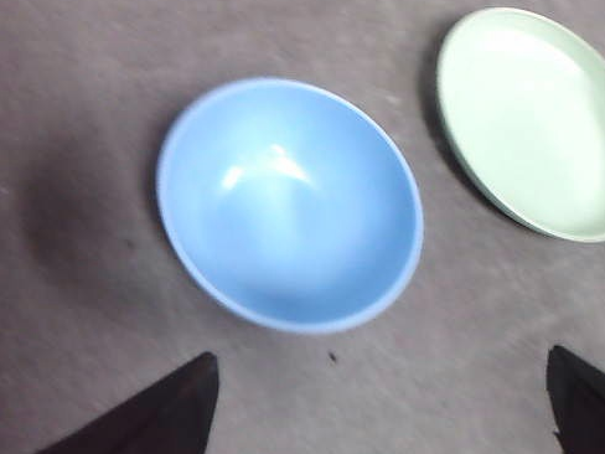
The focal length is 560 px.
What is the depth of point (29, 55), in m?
0.31
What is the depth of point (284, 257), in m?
0.32
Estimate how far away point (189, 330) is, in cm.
29.8
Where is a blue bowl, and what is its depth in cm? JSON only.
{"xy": [289, 197], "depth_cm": 33.8}
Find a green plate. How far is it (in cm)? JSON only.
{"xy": [544, 124], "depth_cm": 46.4}
